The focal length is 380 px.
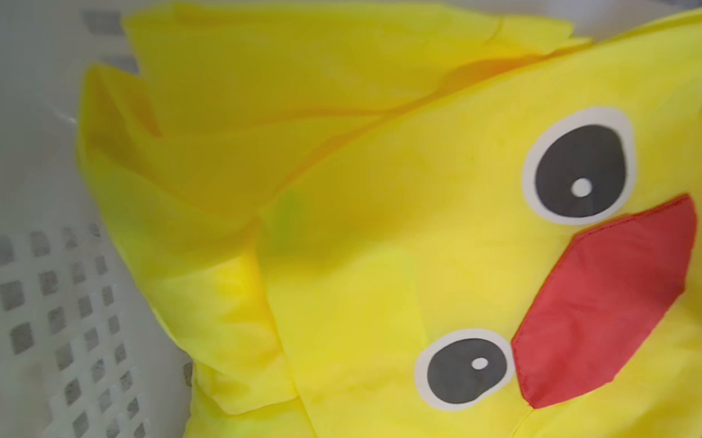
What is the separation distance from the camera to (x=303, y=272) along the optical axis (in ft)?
0.481

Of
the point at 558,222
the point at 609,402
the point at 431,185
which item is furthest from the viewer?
the point at 609,402

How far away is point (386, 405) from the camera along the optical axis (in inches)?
6.77

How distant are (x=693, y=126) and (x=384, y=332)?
175 millimetres

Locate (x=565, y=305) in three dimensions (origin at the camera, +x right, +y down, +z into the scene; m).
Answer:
(0.113, 0.043, 0.181)

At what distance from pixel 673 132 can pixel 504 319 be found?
116 mm

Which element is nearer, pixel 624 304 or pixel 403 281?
pixel 403 281

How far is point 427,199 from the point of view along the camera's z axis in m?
0.147

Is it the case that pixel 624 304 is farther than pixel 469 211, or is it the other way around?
pixel 624 304

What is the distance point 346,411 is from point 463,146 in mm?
119

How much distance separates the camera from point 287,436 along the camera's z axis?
0.548 feet

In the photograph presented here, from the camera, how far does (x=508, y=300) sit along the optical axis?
0.173 m

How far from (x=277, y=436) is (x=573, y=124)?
0.179m

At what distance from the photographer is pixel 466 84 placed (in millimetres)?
135

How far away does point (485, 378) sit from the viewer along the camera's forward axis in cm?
18.3

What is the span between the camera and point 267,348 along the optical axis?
0.507ft

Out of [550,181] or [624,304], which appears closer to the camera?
[550,181]

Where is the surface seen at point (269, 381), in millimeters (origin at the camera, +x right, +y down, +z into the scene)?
(-33, 64, 159)

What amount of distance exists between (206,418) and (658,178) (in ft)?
0.774

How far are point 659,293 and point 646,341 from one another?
2.8 cm

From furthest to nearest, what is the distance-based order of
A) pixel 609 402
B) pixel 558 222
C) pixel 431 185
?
pixel 609 402 → pixel 558 222 → pixel 431 185

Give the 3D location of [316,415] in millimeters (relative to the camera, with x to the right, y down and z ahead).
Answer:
(-14, 81, 163)

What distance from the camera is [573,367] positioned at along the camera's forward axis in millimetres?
189
